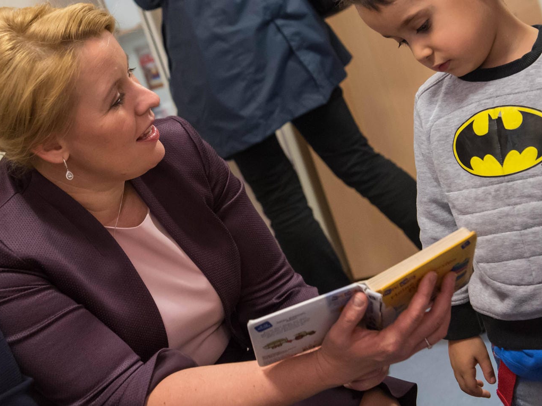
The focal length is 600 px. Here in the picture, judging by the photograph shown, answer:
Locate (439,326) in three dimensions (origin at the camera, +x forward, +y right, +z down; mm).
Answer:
(819, 225, 166)

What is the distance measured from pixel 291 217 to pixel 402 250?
1.74 feet

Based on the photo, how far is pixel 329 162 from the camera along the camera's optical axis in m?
1.65

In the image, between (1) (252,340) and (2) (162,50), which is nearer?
(1) (252,340)

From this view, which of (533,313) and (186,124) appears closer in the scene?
(533,313)

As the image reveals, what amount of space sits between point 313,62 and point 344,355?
0.93m

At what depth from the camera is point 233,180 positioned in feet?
3.73

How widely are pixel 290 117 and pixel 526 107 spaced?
2.59 feet

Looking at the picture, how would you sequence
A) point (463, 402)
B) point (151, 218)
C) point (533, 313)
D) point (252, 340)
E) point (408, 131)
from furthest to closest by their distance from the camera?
point (408, 131)
point (463, 402)
point (151, 218)
point (533, 313)
point (252, 340)

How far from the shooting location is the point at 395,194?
1.60 metres

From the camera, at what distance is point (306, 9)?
151 cm

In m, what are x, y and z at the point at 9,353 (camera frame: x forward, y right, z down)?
(0.80, -0.35, 0.20)

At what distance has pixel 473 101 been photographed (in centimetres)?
86

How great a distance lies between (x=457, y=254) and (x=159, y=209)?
0.53 meters

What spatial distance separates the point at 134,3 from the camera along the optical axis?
203 cm

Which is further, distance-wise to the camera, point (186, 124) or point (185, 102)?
point (185, 102)

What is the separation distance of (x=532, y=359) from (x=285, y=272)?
438 millimetres

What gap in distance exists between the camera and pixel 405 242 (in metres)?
2.06

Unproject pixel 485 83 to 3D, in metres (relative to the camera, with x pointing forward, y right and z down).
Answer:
(0.85, 0.30, -0.17)

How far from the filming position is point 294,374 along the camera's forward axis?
0.83 m

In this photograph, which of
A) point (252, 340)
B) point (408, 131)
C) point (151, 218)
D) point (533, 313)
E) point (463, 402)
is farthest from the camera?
point (408, 131)

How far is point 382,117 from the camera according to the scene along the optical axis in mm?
1910

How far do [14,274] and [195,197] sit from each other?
0.33m
